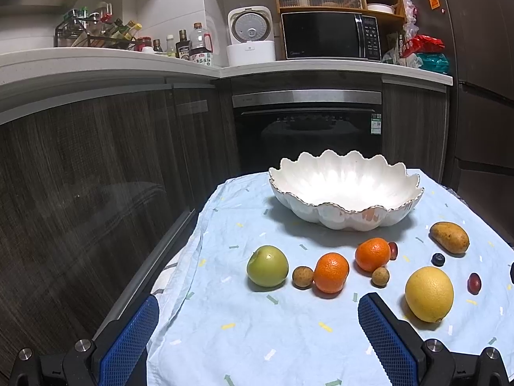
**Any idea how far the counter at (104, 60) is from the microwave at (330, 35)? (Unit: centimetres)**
approximately 97.4 centimetres

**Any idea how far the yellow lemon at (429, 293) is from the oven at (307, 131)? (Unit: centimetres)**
approximately 81.5 centimetres

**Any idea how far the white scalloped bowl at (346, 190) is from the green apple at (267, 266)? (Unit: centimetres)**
approximately 31.9 centimetres

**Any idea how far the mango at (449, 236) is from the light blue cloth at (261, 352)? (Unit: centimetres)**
approximately 30.5 centimetres

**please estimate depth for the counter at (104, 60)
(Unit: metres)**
approximately 0.240 metres

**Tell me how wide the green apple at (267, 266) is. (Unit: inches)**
approximately 1.9 inches

